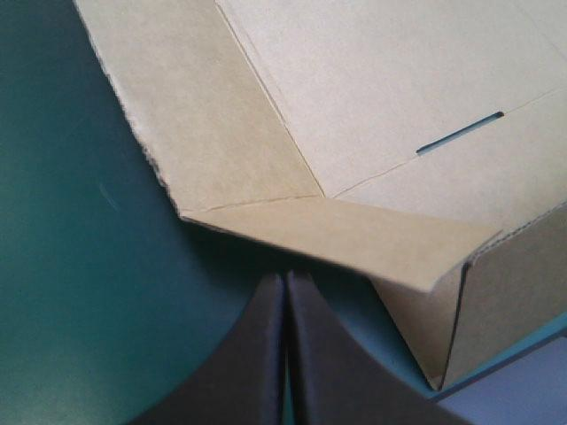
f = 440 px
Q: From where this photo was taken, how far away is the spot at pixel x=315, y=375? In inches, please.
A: 2.8
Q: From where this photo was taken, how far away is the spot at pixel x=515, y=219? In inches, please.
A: 9.3
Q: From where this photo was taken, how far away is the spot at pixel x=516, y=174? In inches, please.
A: 9.7
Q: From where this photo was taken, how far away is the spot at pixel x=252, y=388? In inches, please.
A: 2.6
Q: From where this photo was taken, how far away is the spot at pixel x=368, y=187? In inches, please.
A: 9.3
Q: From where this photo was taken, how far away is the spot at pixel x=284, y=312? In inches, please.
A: 3.9
